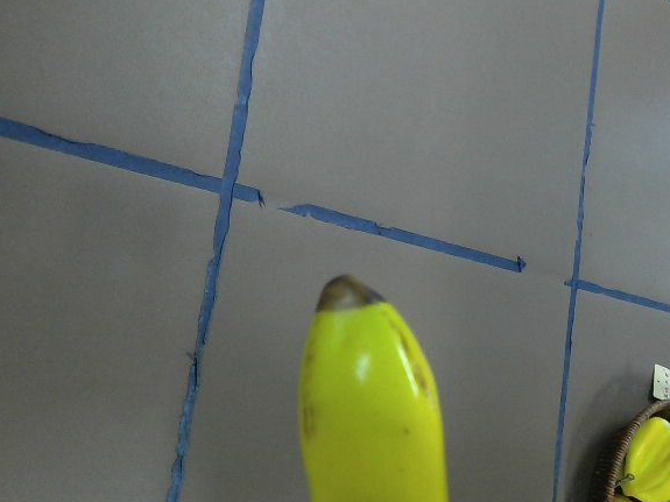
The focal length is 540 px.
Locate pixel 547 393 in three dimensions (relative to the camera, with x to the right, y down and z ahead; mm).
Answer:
(211, 142, 535)

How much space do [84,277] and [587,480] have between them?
537mm

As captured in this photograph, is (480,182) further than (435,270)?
Yes

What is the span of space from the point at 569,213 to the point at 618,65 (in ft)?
0.667

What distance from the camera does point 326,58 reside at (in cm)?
40.1

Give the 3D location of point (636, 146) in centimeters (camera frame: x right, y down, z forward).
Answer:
(36.0, -12.5, 64.2)

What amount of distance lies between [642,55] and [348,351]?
2.282ft

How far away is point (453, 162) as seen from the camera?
1.546ft

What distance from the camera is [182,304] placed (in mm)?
337

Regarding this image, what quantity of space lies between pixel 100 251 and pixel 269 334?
0.396 feet

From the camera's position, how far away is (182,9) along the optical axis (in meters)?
0.342

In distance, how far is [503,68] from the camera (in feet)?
1.678

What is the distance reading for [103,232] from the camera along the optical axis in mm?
313

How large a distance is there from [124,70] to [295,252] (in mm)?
156

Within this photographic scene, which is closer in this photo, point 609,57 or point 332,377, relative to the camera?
point 332,377

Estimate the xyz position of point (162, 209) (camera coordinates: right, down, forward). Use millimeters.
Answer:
(-105, -25, 332)

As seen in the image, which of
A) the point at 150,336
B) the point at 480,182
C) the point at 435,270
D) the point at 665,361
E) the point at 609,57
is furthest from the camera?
the point at 665,361

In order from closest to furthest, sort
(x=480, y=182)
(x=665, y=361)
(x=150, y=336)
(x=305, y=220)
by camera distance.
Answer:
(x=150, y=336), (x=305, y=220), (x=480, y=182), (x=665, y=361)

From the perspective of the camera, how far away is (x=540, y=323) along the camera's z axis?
1.746 feet

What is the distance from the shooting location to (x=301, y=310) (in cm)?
38.3

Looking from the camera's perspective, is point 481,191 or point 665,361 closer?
point 481,191

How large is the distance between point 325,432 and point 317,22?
0.340 metres

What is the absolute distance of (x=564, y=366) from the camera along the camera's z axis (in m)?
0.552
